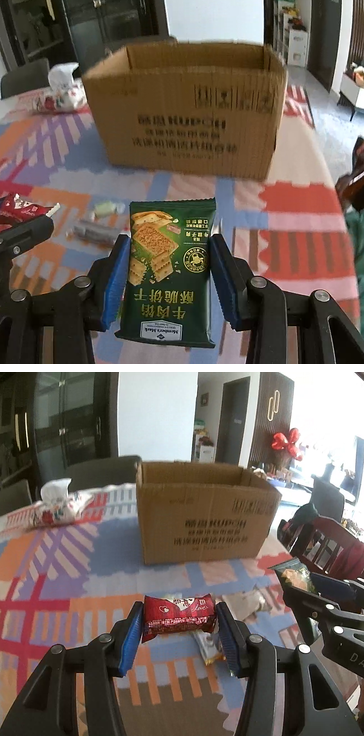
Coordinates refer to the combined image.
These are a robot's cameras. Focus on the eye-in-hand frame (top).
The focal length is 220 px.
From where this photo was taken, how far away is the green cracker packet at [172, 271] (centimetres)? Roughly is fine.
11cm.
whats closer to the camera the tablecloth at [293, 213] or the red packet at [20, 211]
The red packet.
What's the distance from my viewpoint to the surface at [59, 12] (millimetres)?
1137mm.
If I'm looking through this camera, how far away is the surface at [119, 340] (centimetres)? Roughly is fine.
17cm.
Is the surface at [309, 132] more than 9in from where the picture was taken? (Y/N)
Y.
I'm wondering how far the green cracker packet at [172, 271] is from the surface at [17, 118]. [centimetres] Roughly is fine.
73cm.
